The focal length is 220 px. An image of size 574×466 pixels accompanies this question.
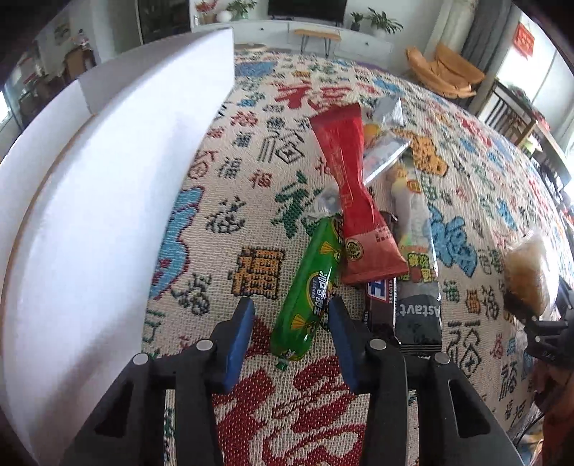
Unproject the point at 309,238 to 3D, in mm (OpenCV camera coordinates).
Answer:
(14, -6, 160)

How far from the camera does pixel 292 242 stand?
157 millimetres

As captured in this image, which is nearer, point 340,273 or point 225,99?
point 340,273

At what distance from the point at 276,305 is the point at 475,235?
22.4 centimetres

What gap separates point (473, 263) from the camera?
0.536 feet

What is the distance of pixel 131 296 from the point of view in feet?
0.348

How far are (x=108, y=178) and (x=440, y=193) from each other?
285 millimetres

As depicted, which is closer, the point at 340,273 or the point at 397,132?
the point at 340,273

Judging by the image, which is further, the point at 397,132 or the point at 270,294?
the point at 397,132

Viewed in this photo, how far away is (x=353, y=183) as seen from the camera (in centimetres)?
12.7

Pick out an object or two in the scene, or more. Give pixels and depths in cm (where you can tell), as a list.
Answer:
- white box wall (108, 201): 7.9 cm
- dark chocolate bar (382, 297): 12.5 cm
- black-and-clear packet (418, 272)
- green sausage stick (307, 292): 12.0 cm
- red packet (353, 201): 12.8 cm

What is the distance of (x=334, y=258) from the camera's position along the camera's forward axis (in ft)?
0.431

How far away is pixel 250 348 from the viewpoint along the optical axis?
12.3 cm

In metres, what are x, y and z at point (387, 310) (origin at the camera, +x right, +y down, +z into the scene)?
(0.059, 0.038, 0.120)

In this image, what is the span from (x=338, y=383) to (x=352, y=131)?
6.63 inches

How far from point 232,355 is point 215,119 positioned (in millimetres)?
246

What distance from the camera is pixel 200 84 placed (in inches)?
6.02

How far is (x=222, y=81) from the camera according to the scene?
0.206 m
